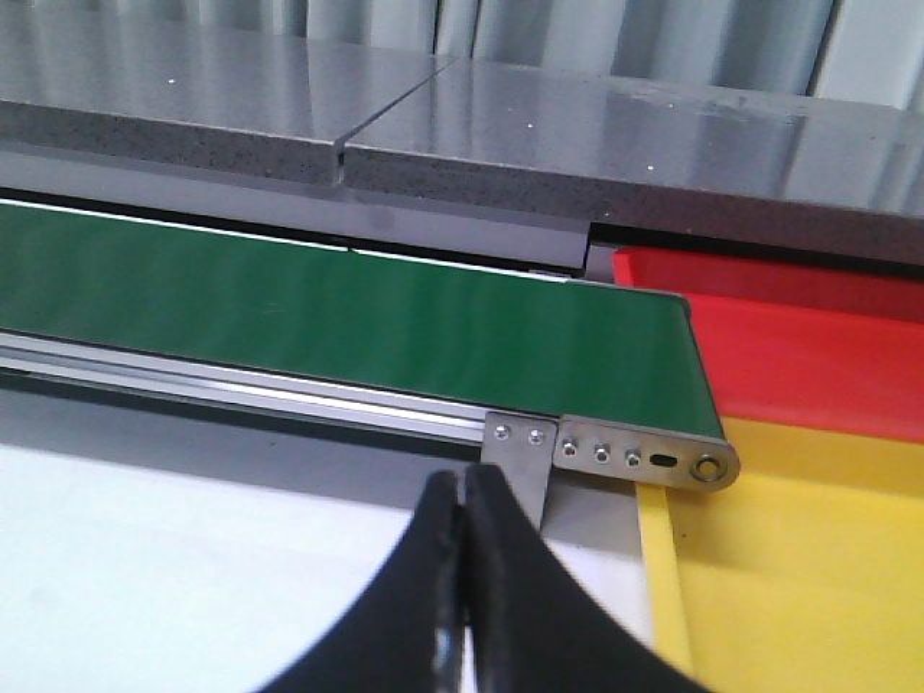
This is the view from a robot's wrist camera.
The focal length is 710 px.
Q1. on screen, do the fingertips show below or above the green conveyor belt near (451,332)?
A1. Below

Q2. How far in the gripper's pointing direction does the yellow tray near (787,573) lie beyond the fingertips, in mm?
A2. 181 millimetres

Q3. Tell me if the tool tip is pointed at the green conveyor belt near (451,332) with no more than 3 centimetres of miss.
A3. Nope

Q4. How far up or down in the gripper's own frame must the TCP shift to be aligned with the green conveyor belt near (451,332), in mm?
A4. Down: 66 millimetres

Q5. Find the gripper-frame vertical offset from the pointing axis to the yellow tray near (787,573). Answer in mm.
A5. Down: 157 millimetres

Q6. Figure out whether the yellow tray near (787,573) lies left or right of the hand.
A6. Right

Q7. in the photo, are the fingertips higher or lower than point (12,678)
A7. Higher

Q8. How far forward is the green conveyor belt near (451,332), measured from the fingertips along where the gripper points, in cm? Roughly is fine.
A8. 26 centimetres

